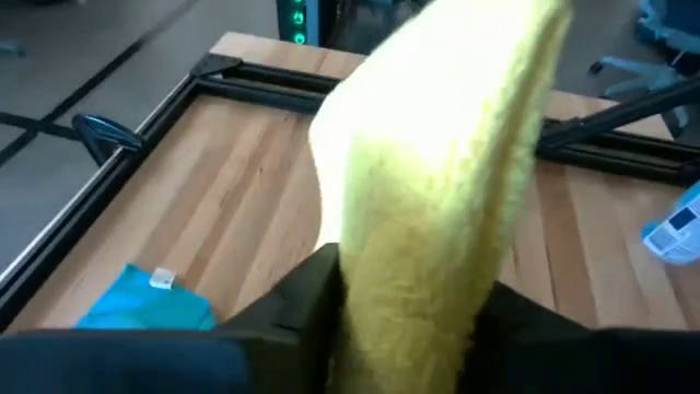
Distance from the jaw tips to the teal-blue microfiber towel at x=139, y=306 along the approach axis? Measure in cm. 17.6
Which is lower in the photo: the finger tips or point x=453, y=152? the finger tips
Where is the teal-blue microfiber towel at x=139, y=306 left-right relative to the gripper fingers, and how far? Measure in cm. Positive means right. -20.9
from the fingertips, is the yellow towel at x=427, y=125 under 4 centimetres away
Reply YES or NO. NO
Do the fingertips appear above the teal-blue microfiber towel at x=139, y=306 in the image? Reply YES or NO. YES
